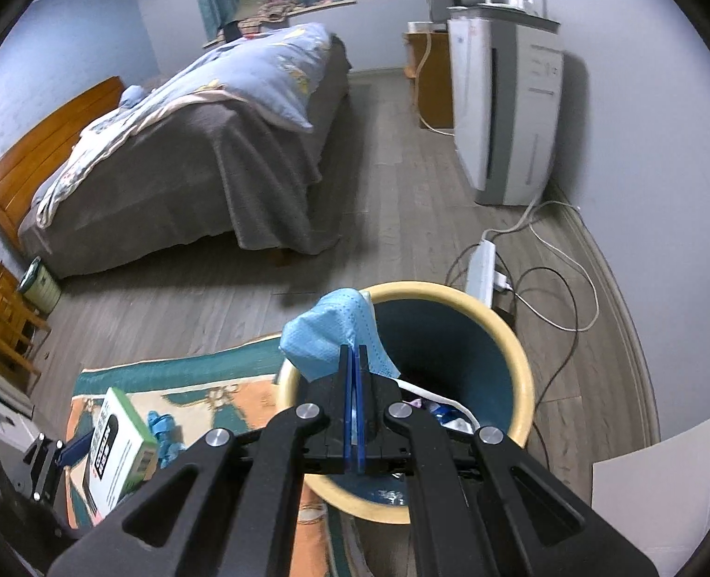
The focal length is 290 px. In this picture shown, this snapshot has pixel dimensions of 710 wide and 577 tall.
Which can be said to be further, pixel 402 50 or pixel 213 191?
pixel 402 50

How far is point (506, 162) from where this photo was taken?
0.678 m

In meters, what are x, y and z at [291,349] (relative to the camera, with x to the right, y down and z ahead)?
(-0.029, 0.028, 0.127)

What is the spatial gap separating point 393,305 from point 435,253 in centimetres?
42.3

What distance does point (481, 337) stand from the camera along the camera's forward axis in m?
0.306

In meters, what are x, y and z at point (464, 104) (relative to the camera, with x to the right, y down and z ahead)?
(0.347, -0.580, 0.719)

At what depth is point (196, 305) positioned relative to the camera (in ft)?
2.459

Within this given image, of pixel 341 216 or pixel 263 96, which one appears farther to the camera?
pixel 341 216

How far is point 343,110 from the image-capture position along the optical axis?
5.278 feet

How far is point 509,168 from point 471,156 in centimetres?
15.0

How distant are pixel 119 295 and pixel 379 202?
1071 millimetres

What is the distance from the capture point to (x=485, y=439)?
6.5cm

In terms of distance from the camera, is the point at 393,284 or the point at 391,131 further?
the point at 391,131

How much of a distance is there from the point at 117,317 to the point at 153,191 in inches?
21.24

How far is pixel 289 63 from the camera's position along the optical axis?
64.9 centimetres

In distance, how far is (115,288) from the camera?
35.24 inches

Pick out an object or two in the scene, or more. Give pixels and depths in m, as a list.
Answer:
- patterned rug [208, 378]: 0.323 m
- yellow-rimmed blue trash bin [520, 354]: 0.256 m
- blue face mask [329, 340]: 0.128 m
- white air purifier [506, 108]: 0.550 m
- grey-covered bed [208, 168]: 0.537 m
- power strip [480, 266]: 0.592 m

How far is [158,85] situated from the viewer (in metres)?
1.339
